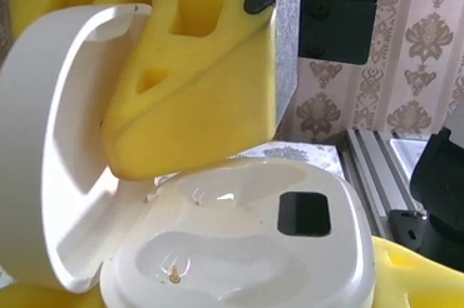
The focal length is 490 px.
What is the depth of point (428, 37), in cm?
70.0
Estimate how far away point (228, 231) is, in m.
0.075
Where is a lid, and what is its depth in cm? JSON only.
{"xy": [50, 146], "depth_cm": 6.2}
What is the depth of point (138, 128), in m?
0.082
